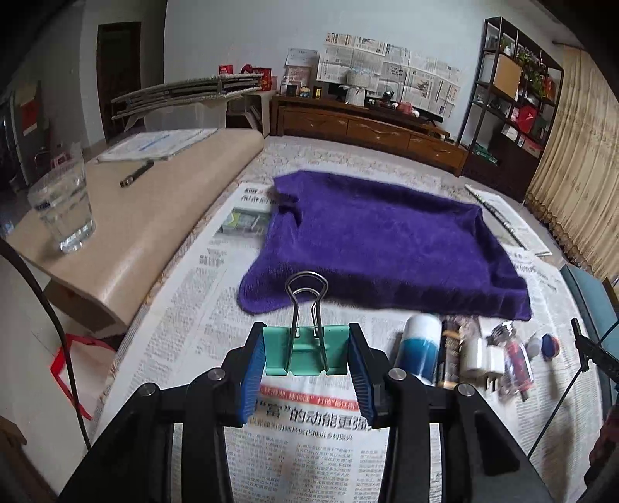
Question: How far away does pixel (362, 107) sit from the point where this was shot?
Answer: It's roughly 159.8 cm from the lens.

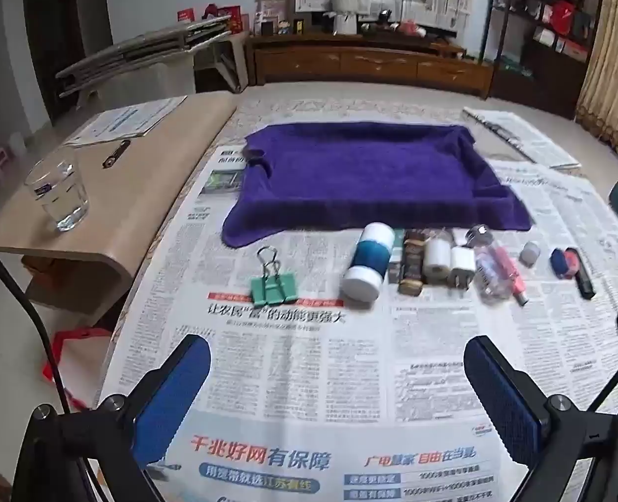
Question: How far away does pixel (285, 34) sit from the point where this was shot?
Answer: It's roughly 172.6 cm from the lens.

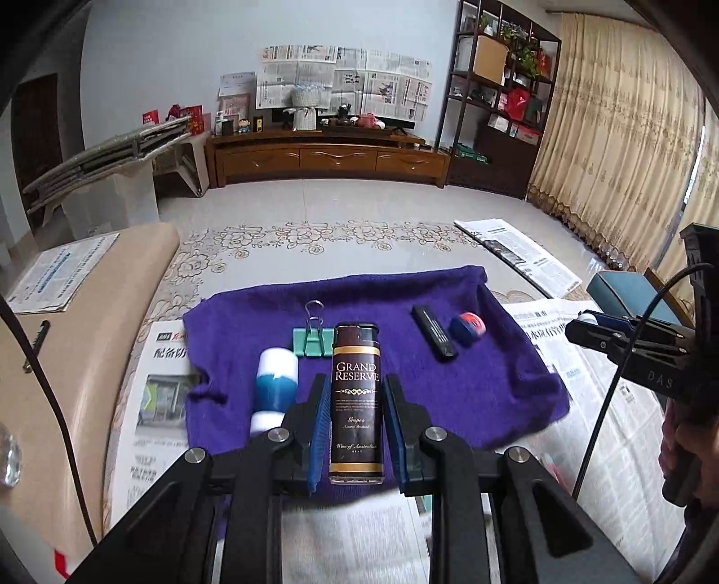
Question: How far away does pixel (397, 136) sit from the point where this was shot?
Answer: It's roughly 170.1 cm from the lens.

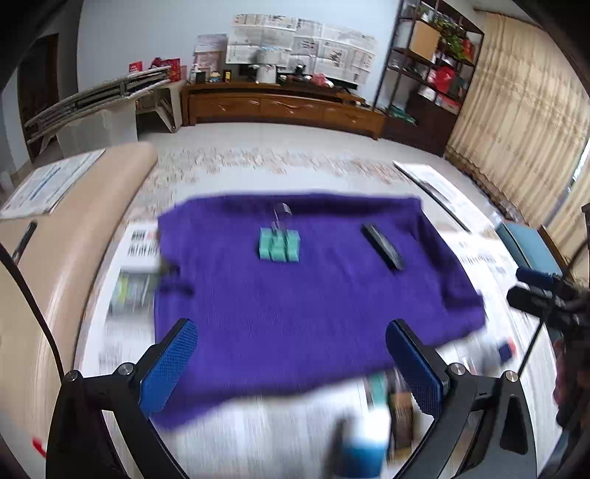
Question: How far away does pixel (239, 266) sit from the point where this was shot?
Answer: It's roughly 22.8 cm from the lens.

